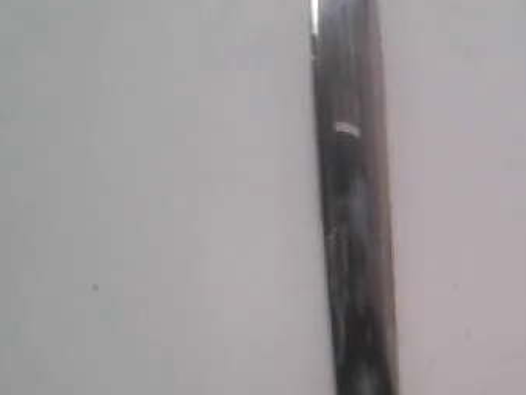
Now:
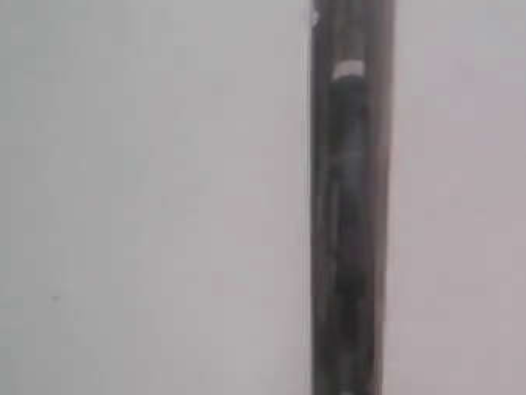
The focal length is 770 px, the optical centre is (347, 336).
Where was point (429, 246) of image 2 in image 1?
[504, 217]
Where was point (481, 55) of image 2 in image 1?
out of view
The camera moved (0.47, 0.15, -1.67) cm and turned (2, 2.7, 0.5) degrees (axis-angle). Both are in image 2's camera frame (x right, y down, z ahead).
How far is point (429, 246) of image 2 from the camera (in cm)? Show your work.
In image 1: (504, 217)
Lens distortion: small
Corrected for the turn = (504, 217) rotated by (-2, -2.7, -0.5) degrees = (465, 244)
Shift in x = 465 - 429 = 36 px
Pixels from centre = 465 - 347 = 118 px
Depth = (focal length · move right - pixels from centre · move ahead) / shift = (770 · 0.47 - 118 · (-1.67)) / 36 = (361.9 - (-197.06)) / 36 = 558.96 / 36 = 15.5 cm
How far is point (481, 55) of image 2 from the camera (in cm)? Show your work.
In image 1: out of view, so can't triangulate
Depth ≈ 15.4 cm
